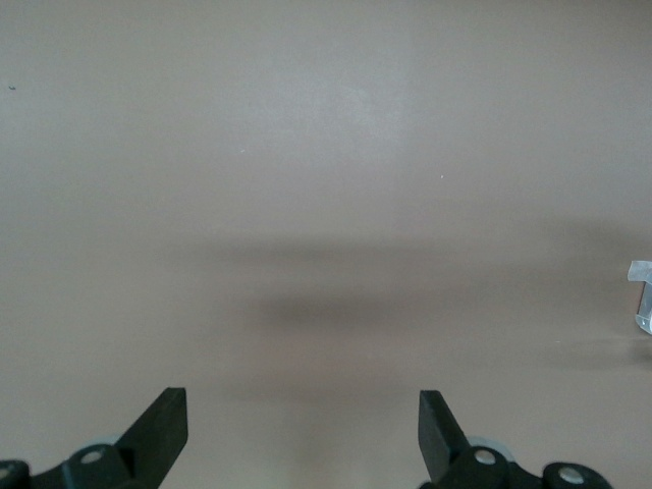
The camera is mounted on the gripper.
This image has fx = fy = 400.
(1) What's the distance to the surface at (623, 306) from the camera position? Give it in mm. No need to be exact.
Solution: 575 millimeters.
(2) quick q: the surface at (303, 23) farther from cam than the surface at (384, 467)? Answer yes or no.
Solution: No.
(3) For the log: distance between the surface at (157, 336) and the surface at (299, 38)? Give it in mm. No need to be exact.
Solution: 466 millimeters.
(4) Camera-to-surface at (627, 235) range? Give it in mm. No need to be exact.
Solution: 554 millimeters.
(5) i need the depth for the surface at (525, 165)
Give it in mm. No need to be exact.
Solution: 535 millimeters.
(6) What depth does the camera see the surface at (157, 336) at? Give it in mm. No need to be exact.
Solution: 589 millimeters.
